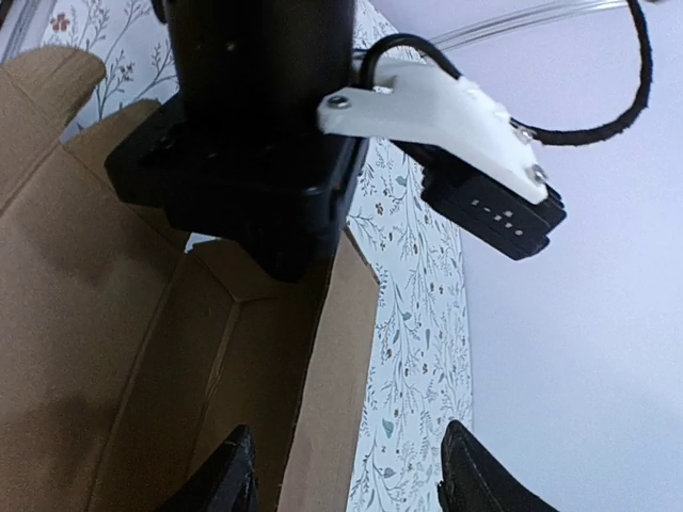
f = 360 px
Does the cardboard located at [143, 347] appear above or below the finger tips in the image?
above
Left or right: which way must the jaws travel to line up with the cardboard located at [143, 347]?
left
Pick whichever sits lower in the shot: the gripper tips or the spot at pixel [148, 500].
the spot at pixel [148, 500]
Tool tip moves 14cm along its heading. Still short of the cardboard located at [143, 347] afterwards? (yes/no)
no
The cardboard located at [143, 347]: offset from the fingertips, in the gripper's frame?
10.3cm to the left, then 2.5cm down, then 6.6cm forward
